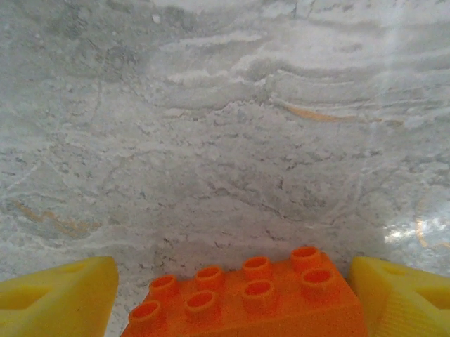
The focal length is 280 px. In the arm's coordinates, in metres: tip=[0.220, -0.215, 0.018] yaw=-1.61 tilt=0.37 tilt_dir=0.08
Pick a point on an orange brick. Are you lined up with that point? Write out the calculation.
Orange brick: at (253, 309)
Where the gripper would land: (232, 272)
Error right in the image ~ 0.006 m
Error up in the image ~ 0.000 m
Image right, in the arm's axes = (cos(yaw), sin(yaw)) = (cos(-1.61), sin(-1.61)) = (-0.039, -0.999)
Image up, in the arm's axes = (-sin(yaw), cos(yaw)) = (0.999, -0.039)
Move = error right * image right + error up * image up = 0.006 * (-0.039, -0.999) + 0.000 * (0.999, -0.039) = (0.000, -0.006) m
Target = tip + move = (0.220, -0.215) + (0.000, -0.006) = (0.220, -0.221) m
Length of the move = sqrt(0.000**2 + (-0.006)**2) = 0.006 m
Lined up (within 0.02 m)? 0.006 < 0.02, so yes
